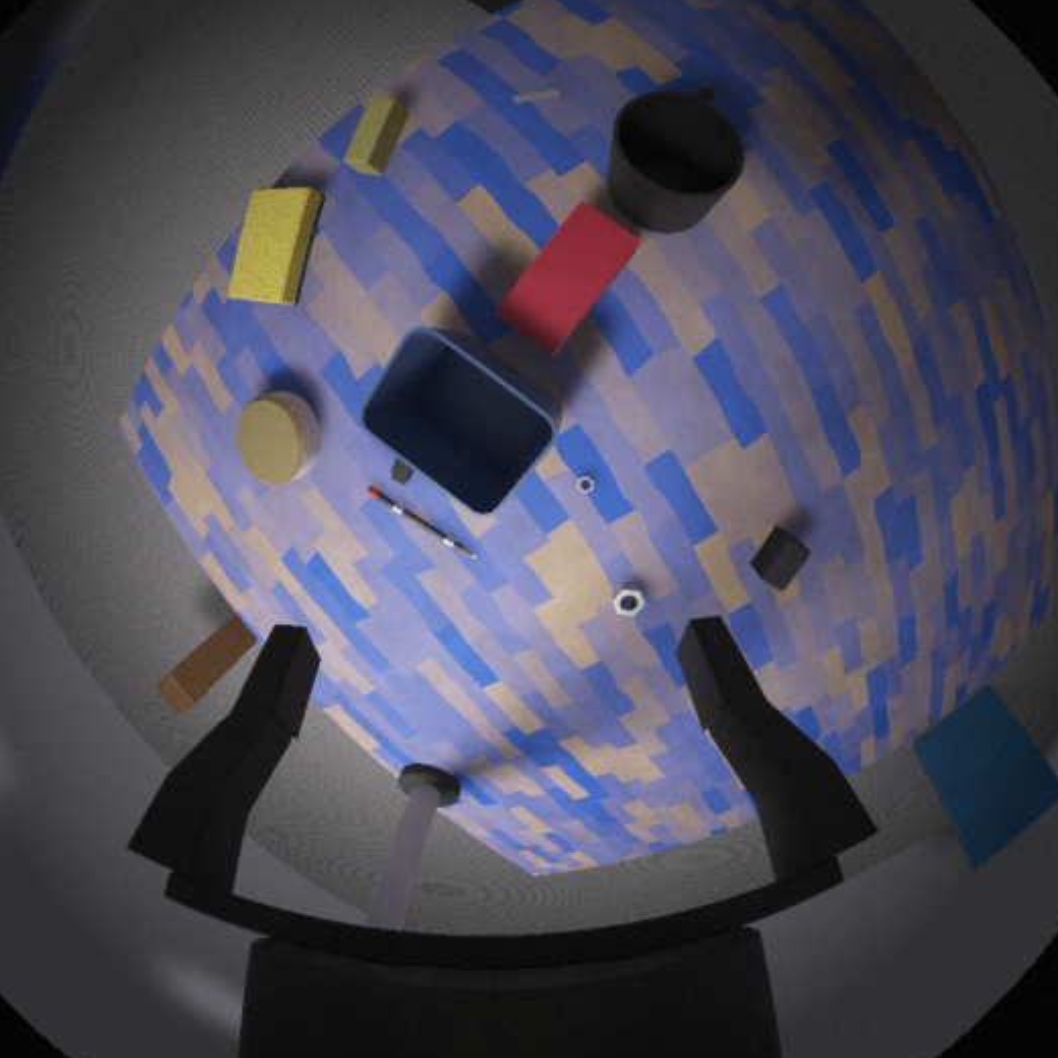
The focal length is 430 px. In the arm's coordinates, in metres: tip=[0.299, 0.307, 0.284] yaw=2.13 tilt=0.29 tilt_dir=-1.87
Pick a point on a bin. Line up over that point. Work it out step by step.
Bin: pixel (460, 418)
Going straight down, the gripper lands at: (557, 440)
Error right in the image ~ -0.078 m
Error up in the image ~ 0.017 m
Image right, in the arm's axes = (cos(yaw), sin(yaw)) = (cos(2.13), sin(2.13)) = (-0.531, 0.848)
Image up, in the arm's axes = (-sin(yaw), cos(yaw)) = (-0.848, -0.531)
Move = error right * image right + error up * image up = -0.078 * (-0.531, 0.848) + 0.017 * (-0.848, -0.531) = (0.027, -0.075) m
New position = tip + move = (0.299, 0.307) + (0.027, -0.075) = (0.326, 0.232) m
Length of the move = sqrt(0.027**2 + (-0.075)**2) = 0.080 m
Lined up before moving (within 0.02 m)? 0.080 >= 0.02, so no
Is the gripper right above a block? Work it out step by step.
Block: pixel (568, 277)
Going straight down, the gripper lands at: (557, 440)
Error right in the image ~ 0.008 m
Error up in the image ~ 0.121 m
Image right, in the arm's axes = (cos(yaw), sin(yaw)) = (cos(2.13), sin(2.13)) = (-0.531, 0.848)
Image up, in the arm's axes = (-sin(yaw), cos(yaw)) = (-0.848, -0.531)
Move = error right * image right + error up * image up = 0.008 * (-0.531, 0.848) + 0.121 * (-0.848, -0.531) = (-0.107, -0.057) m
New position = tip + move = (0.299, 0.307) + (-0.107, -0.057) = (0.192, 0.250) m
Length of the move = sqrt((-0.107)**2 + (-0.057)**2) = 0.121 m
Lined up (within 0.02 m)? 0.121 >= 0.02, so no
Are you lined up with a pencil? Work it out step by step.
Pencil: pixel (418, 521)
Going straight down, the gripper lands at: (557, 440)
Error right in the image ~ -0.119 m
Error up in the image ~ -0.074 m
Image right, in the arm's axes = (cos(yaw), sin(yaw)) = (cos(2.13), sin(2.13)) = (-0.531, 0.848)
Image up, in the arm's axes = (-sin(yaw), cos(yaw)) = (-0.848, -0.531)
Move = error right * image right + error up * image up = -0.119 * (-0.531, 0.848) + (-0.074) * (-0.848, -0.531) = (0.126, -0.062) m
New position = tip + move = (0.299, 0.307) + (0.126, -0.062) = (0.425, 0.245) m
Length of the move = sqrt(0.126**2 + (-0.062)**2) = 0.140 m
Lined up (within 0.02 m)? 0.140 >= 0.02, so no
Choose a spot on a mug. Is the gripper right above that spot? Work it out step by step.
Mug: pixel (672, 159)
Going straight down, the gripper lands at: (557, 440)
Error right in the image ~ 0.090 m
Error up in the image ~ 0.235 m
Image right, in the arm's axes = (cos(yaw), sin(yaw)) = (cos(2.13), sin(2.13)) = (-0.531, 0.848)
Image up, in the arm's axes = (-sin(yaw), cos(yaw)) = (-0.848, -0.531)
Move = error right * image right + error up * image up = 0.090 * (-0.531, 0.848) + 0.235 * (-0.848, -0.531) = (-0.247, -0.048) m
New position = tip + move = (0.299, 0.307) + (-0.247, -0.048) = (0.052, 0.259) m
Length of the move = sqrt((-0.247)**2 + (-0.048)**2) = 0.252 m
Lined up (within 0.02 m)? 0.252 >= 0.02, so no
